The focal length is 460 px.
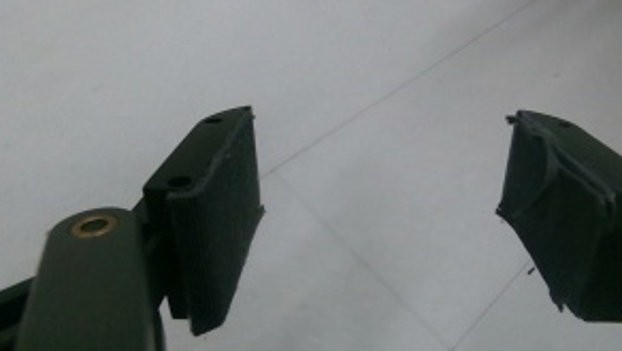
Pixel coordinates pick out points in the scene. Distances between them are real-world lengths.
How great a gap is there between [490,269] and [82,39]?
20.2cm

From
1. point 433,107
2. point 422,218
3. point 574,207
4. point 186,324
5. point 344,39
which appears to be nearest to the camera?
point 574,207

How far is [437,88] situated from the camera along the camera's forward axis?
216 mm

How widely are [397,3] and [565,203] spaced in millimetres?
194

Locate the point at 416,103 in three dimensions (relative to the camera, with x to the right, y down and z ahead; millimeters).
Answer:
(49, -33, 211)

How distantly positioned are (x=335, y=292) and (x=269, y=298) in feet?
0.074

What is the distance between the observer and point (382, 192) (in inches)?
7.21

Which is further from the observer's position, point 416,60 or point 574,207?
point 416,60

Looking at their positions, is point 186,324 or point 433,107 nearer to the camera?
point 186,324

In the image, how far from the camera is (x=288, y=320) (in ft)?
0.501

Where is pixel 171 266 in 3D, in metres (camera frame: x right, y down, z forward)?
(-0.024, 0.016, 0.083)

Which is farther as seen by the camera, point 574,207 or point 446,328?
point 446,328

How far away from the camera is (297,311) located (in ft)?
0.506

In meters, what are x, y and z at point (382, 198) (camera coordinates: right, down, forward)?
(0.029, 0.009, 0.182)

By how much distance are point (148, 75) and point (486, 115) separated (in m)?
0.152

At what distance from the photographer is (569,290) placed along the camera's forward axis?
83 millimetres

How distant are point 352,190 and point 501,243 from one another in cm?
6.2

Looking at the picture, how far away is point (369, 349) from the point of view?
14.8cm

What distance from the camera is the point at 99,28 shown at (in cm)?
22.3

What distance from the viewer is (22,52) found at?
21.2cm

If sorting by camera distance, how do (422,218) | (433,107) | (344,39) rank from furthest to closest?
(344,39)
(433,107)
(422,218)

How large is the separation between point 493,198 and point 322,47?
10.8 centimetres

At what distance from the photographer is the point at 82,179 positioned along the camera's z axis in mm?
177
